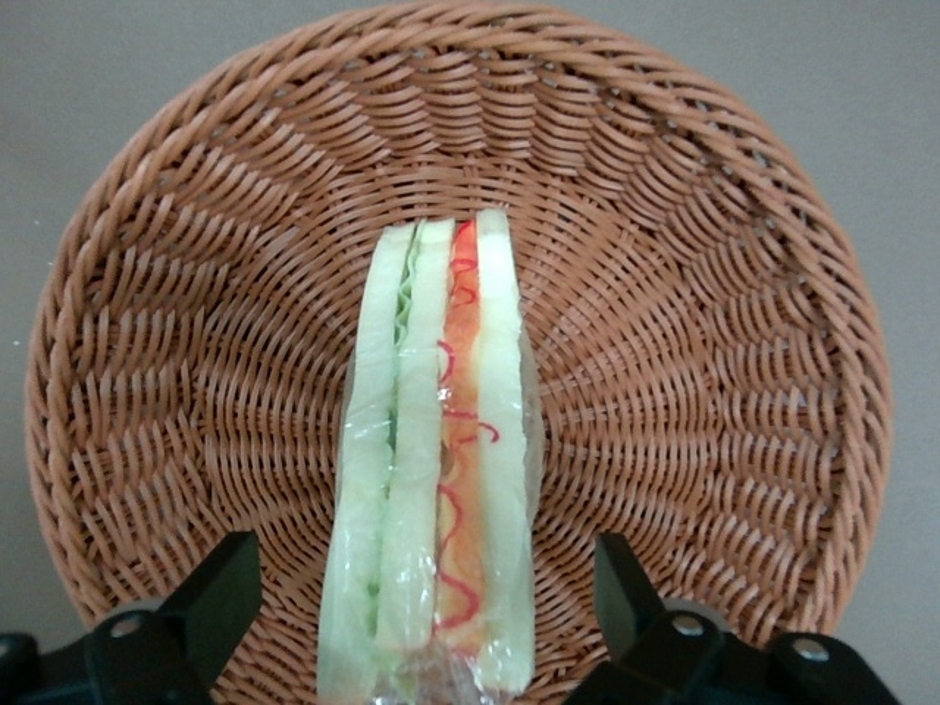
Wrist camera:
Which side border of the image, right or left, has more space between it and the round reddish-brown wicker basket near (x=705, y=293)? left
Say someone nudges the round reddish-brown wicker basket near (x=705, y=293) straight toward the middle of the picture. Would it slide left or right? left
